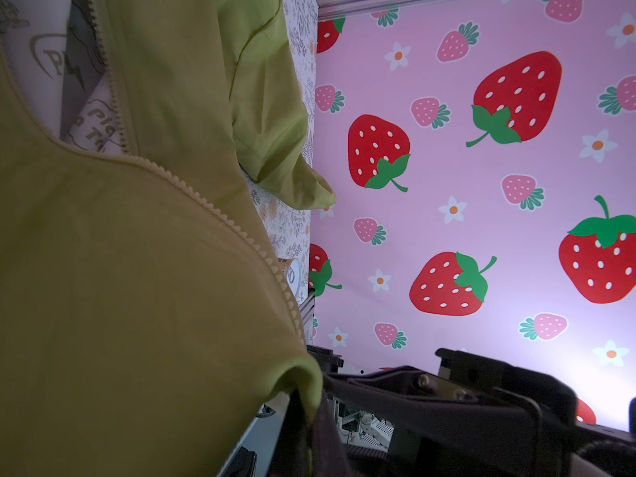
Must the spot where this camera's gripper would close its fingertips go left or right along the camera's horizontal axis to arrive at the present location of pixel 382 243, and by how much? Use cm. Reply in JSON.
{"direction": "right", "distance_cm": 17.8}

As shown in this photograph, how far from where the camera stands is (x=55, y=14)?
0.15 metres

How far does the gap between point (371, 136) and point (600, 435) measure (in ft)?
2.25

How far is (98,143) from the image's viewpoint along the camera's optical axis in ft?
0.57

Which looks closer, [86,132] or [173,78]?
[86,132]

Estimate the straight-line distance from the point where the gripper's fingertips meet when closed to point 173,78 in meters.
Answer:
0.21

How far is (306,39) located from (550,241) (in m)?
0.69

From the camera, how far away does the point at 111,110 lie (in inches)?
7.03

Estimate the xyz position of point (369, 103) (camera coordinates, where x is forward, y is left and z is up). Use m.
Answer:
(0.710, -0.132, 0.326)

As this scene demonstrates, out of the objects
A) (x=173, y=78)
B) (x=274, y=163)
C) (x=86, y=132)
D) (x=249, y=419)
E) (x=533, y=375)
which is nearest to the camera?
(x=249, y=419)

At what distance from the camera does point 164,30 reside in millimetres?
190

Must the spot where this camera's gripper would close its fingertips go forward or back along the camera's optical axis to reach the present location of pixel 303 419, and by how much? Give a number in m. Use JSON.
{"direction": "back", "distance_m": 0.020}

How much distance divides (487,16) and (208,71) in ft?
2.29

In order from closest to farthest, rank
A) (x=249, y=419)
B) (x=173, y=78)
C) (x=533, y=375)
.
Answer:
(x=249, y=419) → (x=533, y=375) → (x=173, y=78)

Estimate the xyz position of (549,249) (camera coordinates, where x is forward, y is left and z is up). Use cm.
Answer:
(62.6, -52.9, -2.5)

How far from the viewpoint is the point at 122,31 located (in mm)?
171

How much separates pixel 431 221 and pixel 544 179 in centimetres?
24.2

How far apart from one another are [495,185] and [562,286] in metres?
0.26

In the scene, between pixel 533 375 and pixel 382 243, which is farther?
pixel 382 243

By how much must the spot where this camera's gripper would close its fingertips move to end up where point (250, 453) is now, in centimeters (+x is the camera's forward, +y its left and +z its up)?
(33.3, 10.9, -28.0)

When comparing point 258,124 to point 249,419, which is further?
point 258,124

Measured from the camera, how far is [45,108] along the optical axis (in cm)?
14.6

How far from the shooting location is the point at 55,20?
0.493 ft

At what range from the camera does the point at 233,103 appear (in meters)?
0.29

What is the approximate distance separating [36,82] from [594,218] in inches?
34.47

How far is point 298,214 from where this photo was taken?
633 millimetres

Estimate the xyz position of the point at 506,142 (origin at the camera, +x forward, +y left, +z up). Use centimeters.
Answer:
(63.1, -42.9, 20.4)
